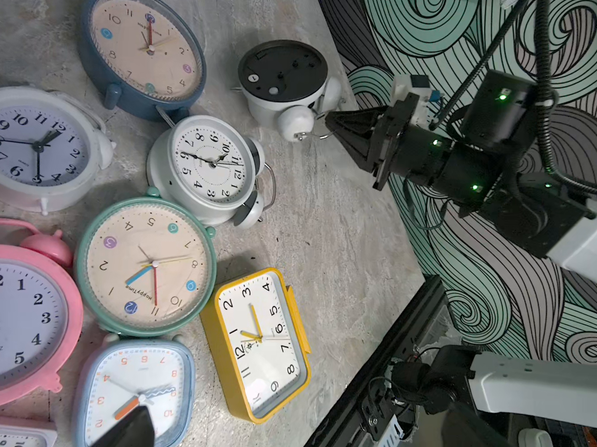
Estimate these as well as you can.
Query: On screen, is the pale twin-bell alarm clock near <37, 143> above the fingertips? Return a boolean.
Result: true
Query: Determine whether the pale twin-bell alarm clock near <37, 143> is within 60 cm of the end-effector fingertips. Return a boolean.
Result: true
